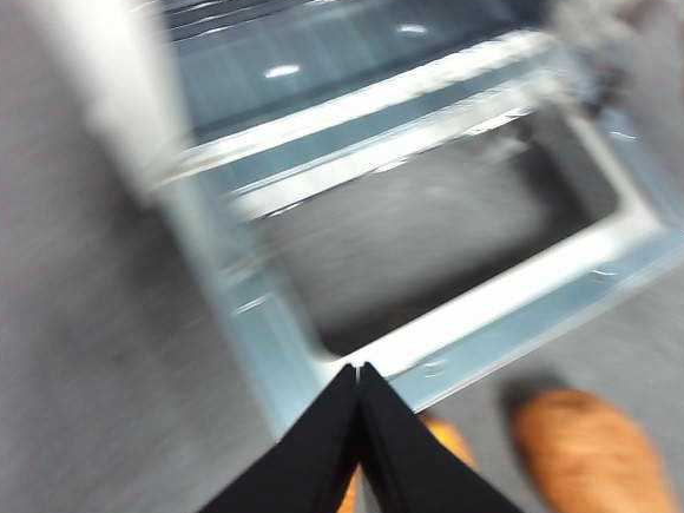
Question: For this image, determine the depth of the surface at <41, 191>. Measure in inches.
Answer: Close to 12.7 in.

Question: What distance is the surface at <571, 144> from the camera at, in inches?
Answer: Depth: 15.6 in.

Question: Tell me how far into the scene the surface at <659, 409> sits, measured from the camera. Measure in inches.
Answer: The surface at <659, 409> sits about 13.4 in away.

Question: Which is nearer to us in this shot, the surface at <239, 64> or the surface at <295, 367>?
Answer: The surface at <295, 367> is closer to the camera.

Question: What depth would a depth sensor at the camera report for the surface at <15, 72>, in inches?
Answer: It's 13.5 in away.

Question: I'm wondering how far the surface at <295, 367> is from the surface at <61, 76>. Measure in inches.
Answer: They're about 9.6 in apart.

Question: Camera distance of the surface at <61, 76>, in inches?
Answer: 13.7 in, roughly.

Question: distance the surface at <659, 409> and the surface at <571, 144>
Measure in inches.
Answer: Just about 7.6 in.

